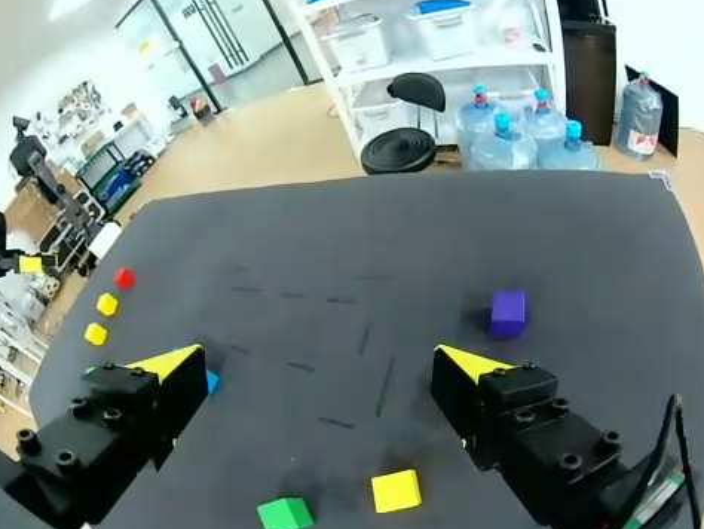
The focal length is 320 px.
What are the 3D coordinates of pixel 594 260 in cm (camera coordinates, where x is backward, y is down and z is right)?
(-26.1, 0.2, 25.9)

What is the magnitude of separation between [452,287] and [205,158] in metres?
3.170

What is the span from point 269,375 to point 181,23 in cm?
429.3

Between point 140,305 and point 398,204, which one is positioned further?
point 140,305

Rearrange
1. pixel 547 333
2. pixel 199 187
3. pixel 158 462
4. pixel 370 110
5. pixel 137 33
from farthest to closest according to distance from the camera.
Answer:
1. pixel 137 33
2. pixel 199 187
3. pixel 370 110
4. pixel 547 333
5. pixel 158 462

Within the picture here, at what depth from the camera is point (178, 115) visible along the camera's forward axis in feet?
12.296

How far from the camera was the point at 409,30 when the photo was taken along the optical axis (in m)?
1.316

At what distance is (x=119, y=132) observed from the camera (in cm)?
313.9

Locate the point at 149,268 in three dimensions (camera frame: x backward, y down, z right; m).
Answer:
(-0.531, 0.014, -0.400)

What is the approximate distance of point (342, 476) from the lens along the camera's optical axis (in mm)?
226

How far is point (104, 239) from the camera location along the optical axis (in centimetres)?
189.2

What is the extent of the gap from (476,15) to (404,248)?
152.0cm

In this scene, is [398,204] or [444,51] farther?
[444,51]

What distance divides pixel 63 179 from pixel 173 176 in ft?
4.727

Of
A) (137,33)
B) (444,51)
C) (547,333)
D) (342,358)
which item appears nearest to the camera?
(547,333)

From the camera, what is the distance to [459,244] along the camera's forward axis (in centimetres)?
33.8

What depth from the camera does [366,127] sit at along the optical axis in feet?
5.038

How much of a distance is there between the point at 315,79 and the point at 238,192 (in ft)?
10.462

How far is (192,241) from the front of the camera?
531mm

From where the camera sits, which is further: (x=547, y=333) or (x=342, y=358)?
(x=342, y=358)

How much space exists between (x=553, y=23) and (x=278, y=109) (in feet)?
9.246

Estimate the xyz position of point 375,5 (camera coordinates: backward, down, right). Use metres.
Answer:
(-1.254, -1.374, 0.153)

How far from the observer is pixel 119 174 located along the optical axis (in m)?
3.077
